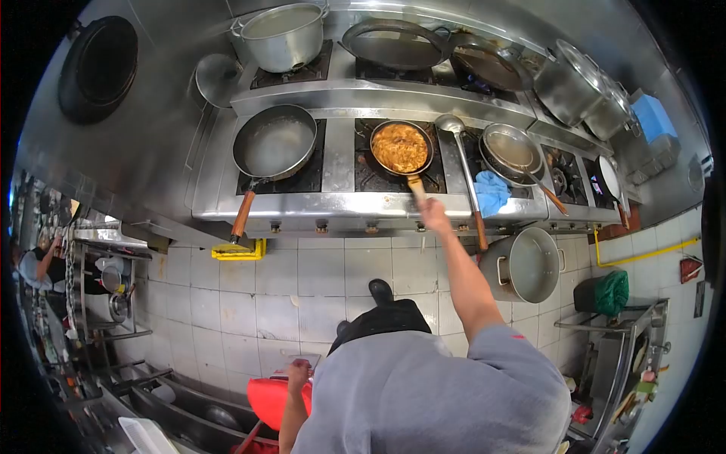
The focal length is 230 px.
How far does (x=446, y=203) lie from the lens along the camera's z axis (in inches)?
27.94

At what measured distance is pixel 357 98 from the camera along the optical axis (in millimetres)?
782

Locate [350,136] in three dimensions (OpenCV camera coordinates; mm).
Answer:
(-52, -318, 759)

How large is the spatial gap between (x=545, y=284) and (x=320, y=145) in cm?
109.4

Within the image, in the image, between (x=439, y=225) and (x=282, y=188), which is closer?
(x=439, y=225)

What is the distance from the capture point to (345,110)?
2.576 feet

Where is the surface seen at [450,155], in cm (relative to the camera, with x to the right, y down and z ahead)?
(30.3, -25.9, 76.0)

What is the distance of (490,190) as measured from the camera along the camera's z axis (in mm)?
687

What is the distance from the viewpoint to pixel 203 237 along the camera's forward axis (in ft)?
3.90

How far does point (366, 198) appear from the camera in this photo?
5.106 ft

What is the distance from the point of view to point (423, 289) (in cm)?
138.5

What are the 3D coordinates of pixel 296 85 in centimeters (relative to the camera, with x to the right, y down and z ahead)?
(-25.2, -52.2, 70.5)

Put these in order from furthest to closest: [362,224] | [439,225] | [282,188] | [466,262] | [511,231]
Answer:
[511,231], [362,224], [282,188], [439,225], [466,262]

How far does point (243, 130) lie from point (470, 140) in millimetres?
811

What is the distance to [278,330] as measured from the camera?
1.26m

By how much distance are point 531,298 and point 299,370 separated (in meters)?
0.94

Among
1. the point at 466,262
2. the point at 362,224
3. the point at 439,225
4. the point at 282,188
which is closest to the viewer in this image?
the point at 466,262

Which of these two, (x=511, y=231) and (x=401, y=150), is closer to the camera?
(x=401, y=150)

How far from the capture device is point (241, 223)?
50.5 centimetres

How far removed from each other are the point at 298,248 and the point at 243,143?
869 mm

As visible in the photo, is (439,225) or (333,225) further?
(333,225)

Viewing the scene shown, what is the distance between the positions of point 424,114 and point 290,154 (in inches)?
20.32

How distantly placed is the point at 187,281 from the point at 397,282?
1466 millimetres
